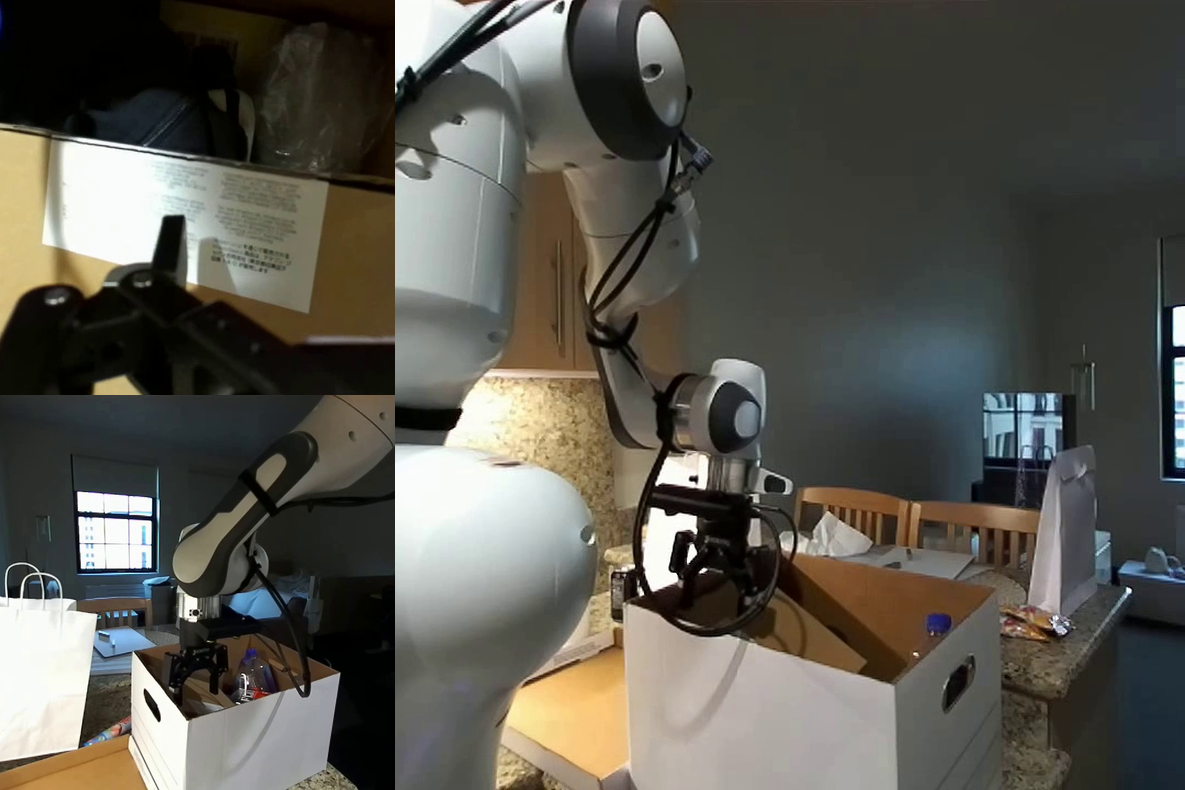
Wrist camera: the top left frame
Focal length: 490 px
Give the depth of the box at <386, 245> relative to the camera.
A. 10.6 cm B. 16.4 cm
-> B
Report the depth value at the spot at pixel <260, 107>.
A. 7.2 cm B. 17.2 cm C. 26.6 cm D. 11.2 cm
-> C
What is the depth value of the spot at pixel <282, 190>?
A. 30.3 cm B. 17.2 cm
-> B
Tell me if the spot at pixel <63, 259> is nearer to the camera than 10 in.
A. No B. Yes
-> B
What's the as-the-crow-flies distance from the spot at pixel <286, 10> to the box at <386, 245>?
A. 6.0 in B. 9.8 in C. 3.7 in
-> A
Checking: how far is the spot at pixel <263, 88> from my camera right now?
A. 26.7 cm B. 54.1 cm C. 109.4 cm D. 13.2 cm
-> A
